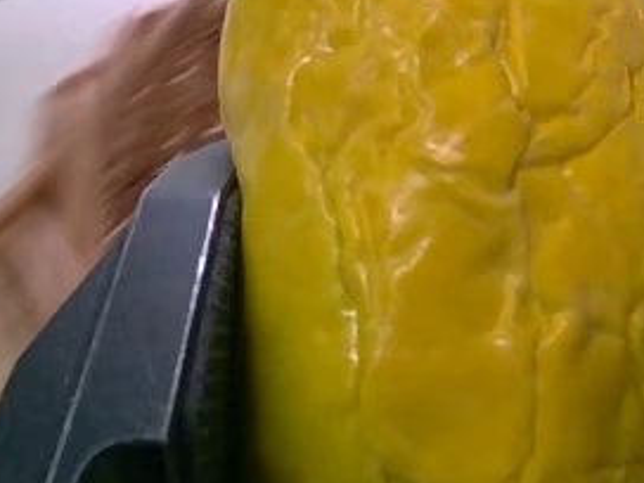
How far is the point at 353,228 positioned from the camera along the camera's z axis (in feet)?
0.222

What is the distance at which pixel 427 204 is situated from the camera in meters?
0.066

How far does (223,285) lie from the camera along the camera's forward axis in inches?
2.84

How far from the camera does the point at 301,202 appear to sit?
7.1 centimetres

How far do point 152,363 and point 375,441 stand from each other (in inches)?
0.63

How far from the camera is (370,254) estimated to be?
6.6 centimetres

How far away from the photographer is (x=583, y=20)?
0.237 ft

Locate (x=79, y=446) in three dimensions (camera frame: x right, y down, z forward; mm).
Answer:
(-15, 12, 59)

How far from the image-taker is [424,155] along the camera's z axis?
2.61 inches

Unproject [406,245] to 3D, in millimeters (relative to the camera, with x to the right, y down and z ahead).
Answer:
(6, 0, 65)

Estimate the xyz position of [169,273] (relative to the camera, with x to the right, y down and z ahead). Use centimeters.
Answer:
(-1.1, 0.2, 7.0)

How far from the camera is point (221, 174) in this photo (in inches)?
3.25

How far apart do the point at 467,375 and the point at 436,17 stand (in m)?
0.027

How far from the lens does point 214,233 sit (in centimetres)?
7.5
